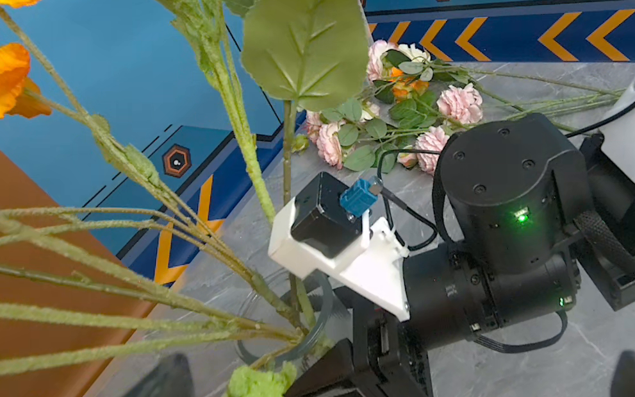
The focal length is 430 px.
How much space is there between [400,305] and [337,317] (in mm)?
53

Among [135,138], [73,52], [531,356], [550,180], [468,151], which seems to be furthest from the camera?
[135,138]

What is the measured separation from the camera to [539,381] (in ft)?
1.269

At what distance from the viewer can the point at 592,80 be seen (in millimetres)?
582

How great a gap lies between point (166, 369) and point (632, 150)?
24.7 centimetres

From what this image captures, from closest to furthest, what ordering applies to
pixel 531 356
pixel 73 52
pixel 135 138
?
1. pixel 531 356
2. pixel 73 52
3. pixel 135 138

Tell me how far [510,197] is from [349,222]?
0.088 meters

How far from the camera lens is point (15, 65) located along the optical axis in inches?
10.13

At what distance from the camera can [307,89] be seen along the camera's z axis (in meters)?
0.218

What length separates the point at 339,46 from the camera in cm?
20.4

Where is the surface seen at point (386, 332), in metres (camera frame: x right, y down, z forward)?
(0.043, 0.073, 0.266)

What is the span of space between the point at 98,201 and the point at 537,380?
21.52 inches

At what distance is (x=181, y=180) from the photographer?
69.7 cm

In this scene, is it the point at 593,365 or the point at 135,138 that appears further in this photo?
the point at 135,138

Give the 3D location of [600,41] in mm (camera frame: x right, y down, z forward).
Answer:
(482, -247, 634)

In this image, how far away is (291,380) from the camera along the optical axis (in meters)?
0.297

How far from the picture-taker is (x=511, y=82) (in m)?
0.656

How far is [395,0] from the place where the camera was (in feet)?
2.686

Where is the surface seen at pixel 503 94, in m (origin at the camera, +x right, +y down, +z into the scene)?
(0.301, -0.156, 0.646)

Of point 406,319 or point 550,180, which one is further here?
point 406,319

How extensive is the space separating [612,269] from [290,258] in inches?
7.20

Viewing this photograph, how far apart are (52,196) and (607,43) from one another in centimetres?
82.5

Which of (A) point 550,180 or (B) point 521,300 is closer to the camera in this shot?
(A) point 550,180
